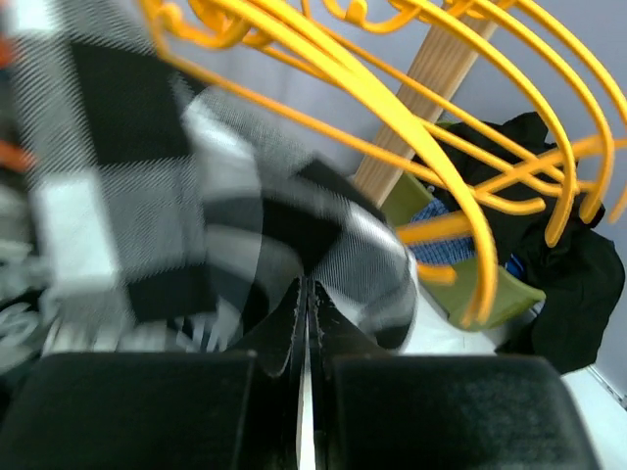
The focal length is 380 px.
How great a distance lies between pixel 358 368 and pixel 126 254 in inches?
4.16

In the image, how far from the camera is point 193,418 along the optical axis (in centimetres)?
3.0

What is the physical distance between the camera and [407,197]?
0.65 meters

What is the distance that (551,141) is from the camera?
67.5cm

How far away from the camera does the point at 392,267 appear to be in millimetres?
155

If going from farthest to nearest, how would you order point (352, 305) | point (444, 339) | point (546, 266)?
point (444, 339)
point (546, 266)
point (352, 305)

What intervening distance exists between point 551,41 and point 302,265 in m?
0.69

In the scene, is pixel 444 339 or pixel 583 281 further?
pixel 444 339

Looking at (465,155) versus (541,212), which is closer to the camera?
(541,212)

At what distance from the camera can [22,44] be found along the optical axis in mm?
103

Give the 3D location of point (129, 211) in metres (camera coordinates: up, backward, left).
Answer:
(0.009, -0.121, 0.059)

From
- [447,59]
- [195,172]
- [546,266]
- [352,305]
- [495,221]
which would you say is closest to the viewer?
[195,172]

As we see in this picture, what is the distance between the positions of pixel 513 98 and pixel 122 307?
2.546 ft

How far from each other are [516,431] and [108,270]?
12.2 cm

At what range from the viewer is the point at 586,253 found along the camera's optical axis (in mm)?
589

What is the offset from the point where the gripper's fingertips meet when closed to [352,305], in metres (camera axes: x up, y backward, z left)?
(-0.010, -0.015, -0.018)

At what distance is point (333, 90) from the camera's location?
61.2 cm

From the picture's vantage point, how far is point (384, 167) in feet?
1.46

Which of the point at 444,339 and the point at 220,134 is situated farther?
the point at 444,339

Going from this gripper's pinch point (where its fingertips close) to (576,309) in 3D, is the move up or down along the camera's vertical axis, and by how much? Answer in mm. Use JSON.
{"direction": "down", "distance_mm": 89}

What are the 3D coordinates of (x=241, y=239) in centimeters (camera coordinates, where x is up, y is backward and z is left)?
(0.0, -15.8, 3.0)

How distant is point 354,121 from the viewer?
0.71 meters

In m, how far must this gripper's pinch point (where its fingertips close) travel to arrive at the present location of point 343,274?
0.01

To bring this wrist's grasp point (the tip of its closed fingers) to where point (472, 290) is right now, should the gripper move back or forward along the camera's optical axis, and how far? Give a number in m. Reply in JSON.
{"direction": "forward", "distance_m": 0.452}

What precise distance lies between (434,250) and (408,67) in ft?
1.05

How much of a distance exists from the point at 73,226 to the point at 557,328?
666 millimetres

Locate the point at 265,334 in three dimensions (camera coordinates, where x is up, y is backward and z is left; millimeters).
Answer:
(-22, -89, 11)
